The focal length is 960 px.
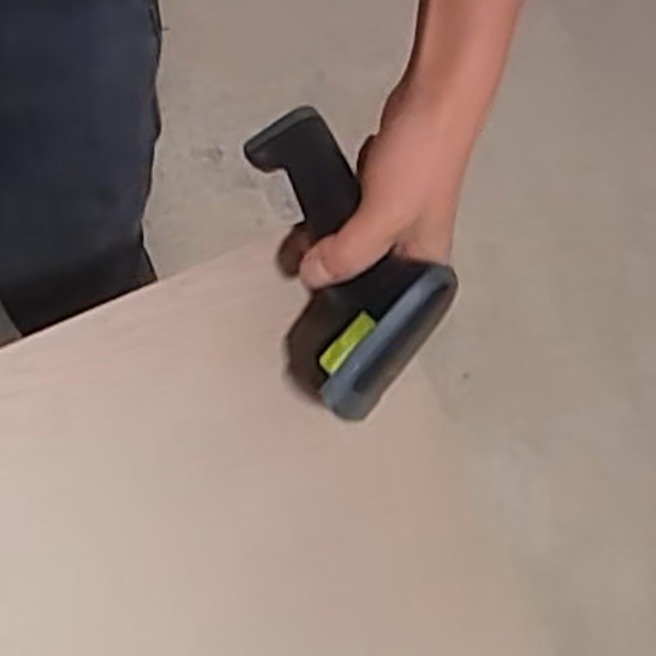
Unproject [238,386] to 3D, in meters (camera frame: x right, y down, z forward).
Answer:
(-0.050, 0.033, 0.528)

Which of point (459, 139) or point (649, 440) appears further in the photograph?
point (649, 440)

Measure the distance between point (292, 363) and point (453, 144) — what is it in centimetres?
14.7

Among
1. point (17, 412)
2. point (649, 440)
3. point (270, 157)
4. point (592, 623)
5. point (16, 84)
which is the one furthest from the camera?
point (649, 440)

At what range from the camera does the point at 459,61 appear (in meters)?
0.486

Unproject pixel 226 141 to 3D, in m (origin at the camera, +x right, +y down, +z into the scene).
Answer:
(-0.165, -0.302, 1.552)

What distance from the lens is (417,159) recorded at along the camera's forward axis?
49.0 centimetres

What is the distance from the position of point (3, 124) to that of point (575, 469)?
92.1 cm

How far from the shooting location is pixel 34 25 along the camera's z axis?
0.573m

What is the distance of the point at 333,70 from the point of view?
167.8 centimetres

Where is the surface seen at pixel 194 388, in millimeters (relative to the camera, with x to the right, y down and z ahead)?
(-73, 33, 520)

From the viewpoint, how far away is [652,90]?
1825 millimetres

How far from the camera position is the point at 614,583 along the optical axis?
3.860ft

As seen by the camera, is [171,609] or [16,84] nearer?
[171,609]

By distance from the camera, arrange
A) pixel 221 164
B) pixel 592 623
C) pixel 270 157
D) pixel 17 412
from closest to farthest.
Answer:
pixel 17 412, pixel 270 157, pixel 592 623, pixel 221 164

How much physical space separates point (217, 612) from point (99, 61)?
0.342m

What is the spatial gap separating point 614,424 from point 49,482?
102.6 centimetres

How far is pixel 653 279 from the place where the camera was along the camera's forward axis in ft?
5.127

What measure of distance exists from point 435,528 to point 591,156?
4.232 feet

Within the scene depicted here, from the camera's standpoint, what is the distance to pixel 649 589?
1.187 meters

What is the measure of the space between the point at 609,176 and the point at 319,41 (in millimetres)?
556

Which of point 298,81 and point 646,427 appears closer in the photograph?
point 646,427

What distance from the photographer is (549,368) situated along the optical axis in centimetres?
140.5
